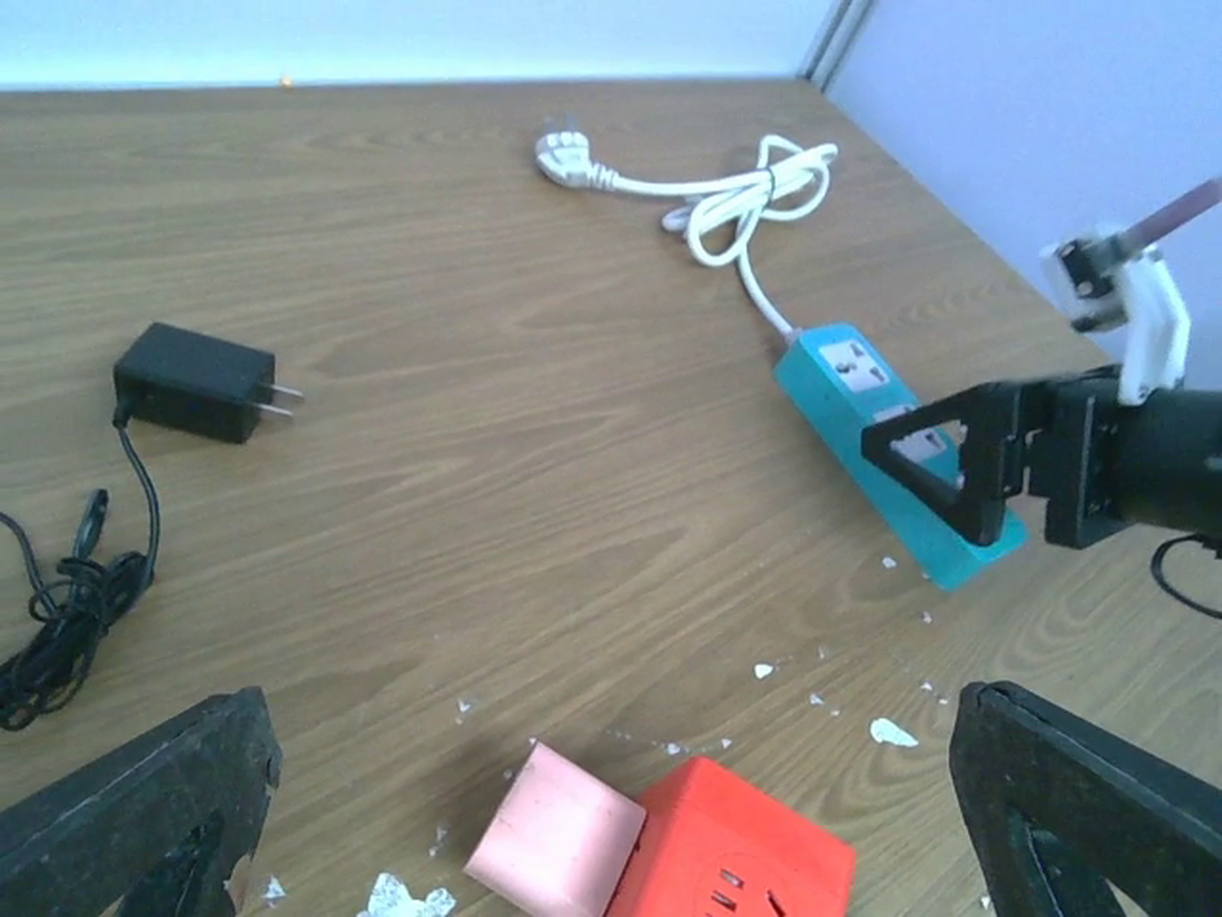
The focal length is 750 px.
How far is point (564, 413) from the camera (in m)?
0.38
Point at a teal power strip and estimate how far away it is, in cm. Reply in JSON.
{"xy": [837, 381], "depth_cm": 40.9}
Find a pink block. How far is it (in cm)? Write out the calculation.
Location: (554, 851)
Edge pixels: (500, 808), (619, 878)
Apparent size = sqrt((619 - 500)^2 + (878 - 808)^2) = 138 px
Actual size: about 4.1 cm
Depth = focal length * actual size / apparent size = 750 * 4.1 / 138 = 22.3 cm
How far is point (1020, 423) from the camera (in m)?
0.29
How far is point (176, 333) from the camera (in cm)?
30.0
